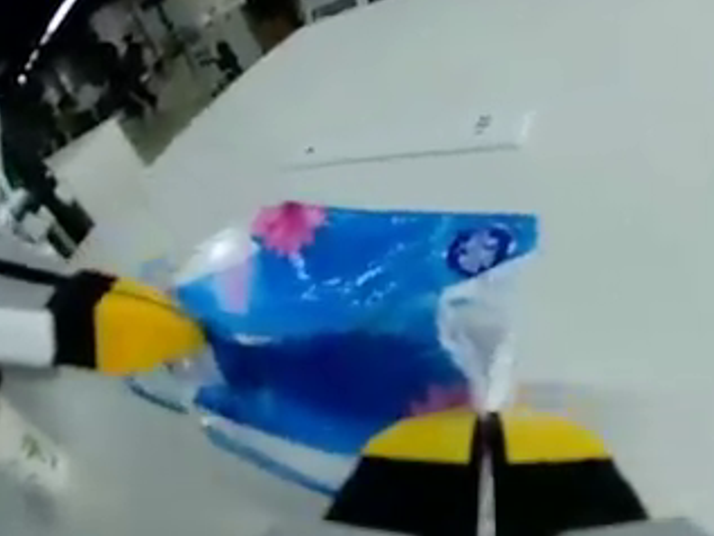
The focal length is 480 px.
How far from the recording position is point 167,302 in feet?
0.611

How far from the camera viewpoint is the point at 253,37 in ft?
12.779

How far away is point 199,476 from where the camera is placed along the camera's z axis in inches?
10.55

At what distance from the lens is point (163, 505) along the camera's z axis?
0.266 meters

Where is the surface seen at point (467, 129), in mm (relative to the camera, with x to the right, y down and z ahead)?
(91, -117, 378)

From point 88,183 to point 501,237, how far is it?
2190 mm

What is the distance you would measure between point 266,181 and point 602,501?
47.2 cm

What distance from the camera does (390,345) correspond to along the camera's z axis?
13.2 centimetres

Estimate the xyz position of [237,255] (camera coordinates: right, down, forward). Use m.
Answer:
(-0.052, -0.004, 0.201)

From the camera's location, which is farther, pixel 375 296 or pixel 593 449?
pixel 375 296

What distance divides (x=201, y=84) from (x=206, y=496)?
5.362m

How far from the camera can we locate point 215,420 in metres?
0.185

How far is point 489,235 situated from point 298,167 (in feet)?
1.222

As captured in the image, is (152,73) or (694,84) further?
(152,73)

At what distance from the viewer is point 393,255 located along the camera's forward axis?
15.6 centimetres

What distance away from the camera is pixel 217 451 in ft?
0.902

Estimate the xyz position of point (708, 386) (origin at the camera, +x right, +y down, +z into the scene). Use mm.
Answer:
(140, 56, 152)

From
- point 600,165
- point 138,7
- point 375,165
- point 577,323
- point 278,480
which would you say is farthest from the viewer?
point 138,7

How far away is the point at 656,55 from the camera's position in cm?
32.0

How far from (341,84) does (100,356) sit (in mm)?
538

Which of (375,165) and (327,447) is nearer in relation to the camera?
(327,447)

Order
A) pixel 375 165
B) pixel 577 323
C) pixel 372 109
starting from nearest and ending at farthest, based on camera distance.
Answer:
1. pixel 577 323
2. pixel 375 165
3. pixel 372 109

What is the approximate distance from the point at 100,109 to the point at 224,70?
1.819 metres
